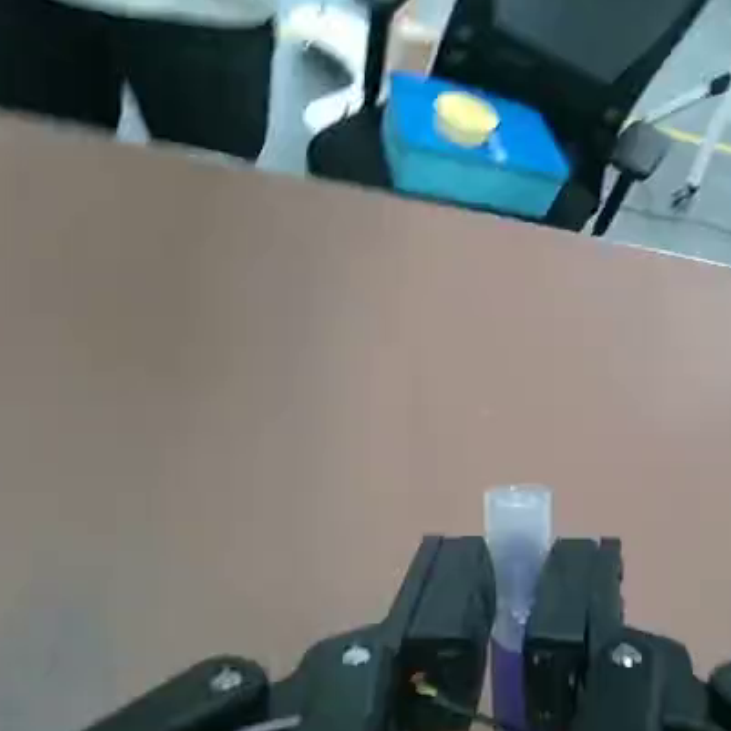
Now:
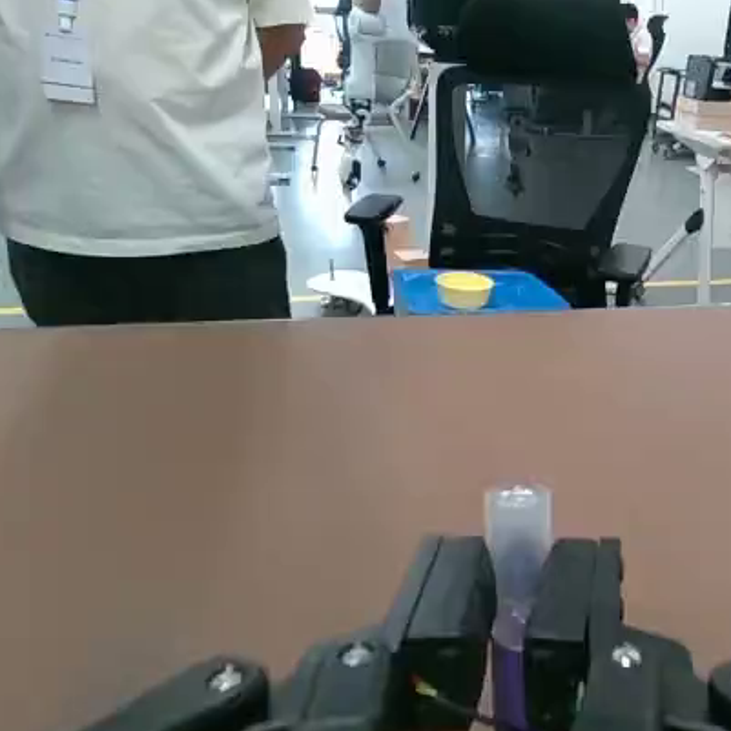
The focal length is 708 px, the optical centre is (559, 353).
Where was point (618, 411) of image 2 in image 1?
[595, 388]
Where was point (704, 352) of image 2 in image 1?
[693, 328]
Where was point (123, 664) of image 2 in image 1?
[60, 617]
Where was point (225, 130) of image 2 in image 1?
out of view
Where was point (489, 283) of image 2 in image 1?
[493, 121]
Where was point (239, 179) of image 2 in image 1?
out of view
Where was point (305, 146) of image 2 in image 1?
out of view
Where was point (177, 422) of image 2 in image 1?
[137, 294]
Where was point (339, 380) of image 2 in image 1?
[320, 274]
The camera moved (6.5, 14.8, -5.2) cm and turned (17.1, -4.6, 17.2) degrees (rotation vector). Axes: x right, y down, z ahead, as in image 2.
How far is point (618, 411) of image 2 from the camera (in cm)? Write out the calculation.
Same point in image 1: (595, 388)
Lens distortion: small
Corrected for the turn = (595, 388) rotated by (-17.1, 4.6, -17.2) degrees = (698, 585)
Disparity in y = 585 − 411 = 174 px
Pixels from centre = 585 − 353 = 232 px
Depth = (focal length × move down − pixels from centre × move ahead) ÷ disparity = (708 × 14.8 − 232 × (-5.2)) ÷ 174 = (10478.4 − (-1206.4)) ÷ 174 = 11684.8 ÷ 174 = 67.2 cm
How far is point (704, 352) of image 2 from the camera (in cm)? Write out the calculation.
Same point in image 1: (693, 328)
Lens distortion: small
Corrected for the turn = (693, 328) rotated by (-17.1, 4.6, -17.2) degrees = (775, 492)
Disparity in y = 492 − 352 = 140 px
Pixels from centre = 492 − 353 = 139 px
Depth = (focal length × move down − pixels from centre × move ahead) ÷ disparity = (708 × 14.8 − 139 × (-5.2)) ÷ 140 = (10478.4 − (-722.8)) ÷ 140 = 11201.2 ÷ 140 = 80.0 cm
